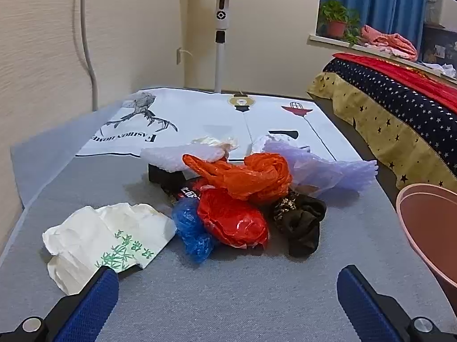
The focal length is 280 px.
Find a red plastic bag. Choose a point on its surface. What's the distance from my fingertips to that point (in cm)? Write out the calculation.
Where the fingertips would meet: at (228, 262), depth ~ 13.1 cm
Red plastic bag: at (234, 222), depth ~ 24.8 cm
Ahead = object depth - fingertip depth = 24.8 - 13.1 = 11.7 cm
Right of the fingertips ~ 0.6 cm
Down from the fingertips ~ -0.6 cm
Distance = sqrt(ahead**2 + right**2 + down**2) = sqrt(11.7**2 + 0.6**2 + (-0.6)**2) = 11.7 cm
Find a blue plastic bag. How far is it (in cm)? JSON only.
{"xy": [197, 240], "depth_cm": 23.9}
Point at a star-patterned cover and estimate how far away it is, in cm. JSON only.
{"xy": [442, 149], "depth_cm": 44.8}
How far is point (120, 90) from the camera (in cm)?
57.0
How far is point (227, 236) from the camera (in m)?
0.240
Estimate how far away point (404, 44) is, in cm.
142.7
